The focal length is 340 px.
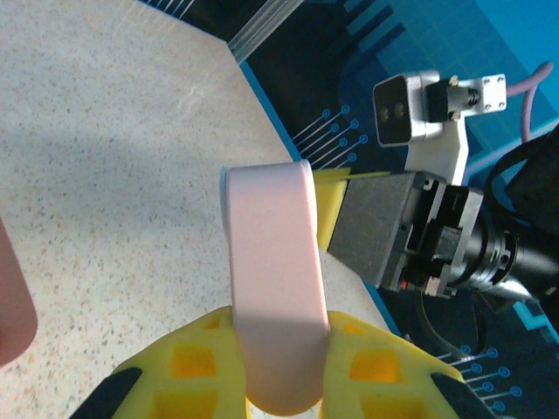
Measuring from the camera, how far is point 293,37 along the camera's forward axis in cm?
74.2

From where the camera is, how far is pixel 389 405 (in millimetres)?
54

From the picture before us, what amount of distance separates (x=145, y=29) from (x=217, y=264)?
39.3 cm

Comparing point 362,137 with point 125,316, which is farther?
point 362,137

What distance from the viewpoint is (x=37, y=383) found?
0.213 metres

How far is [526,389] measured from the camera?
1.898ft

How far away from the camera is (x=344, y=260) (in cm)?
16.4

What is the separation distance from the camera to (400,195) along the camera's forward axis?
162 millimetres

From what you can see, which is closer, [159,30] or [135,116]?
[135,116]

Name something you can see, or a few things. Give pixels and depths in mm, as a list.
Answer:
- stapler (269, 262): 81 mm

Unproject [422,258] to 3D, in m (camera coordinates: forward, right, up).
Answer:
(0.174, 0.073, -0.026)

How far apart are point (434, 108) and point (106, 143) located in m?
0.312

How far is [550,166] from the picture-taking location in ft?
0.629

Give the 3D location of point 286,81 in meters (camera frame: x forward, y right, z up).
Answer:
(0.761, 0.017, 0.286)

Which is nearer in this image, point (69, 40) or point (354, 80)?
point (69, 40)

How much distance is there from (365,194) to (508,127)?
0.539 metres

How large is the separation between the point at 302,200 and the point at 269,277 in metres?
0.021

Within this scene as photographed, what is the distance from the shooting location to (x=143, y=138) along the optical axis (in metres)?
0.398
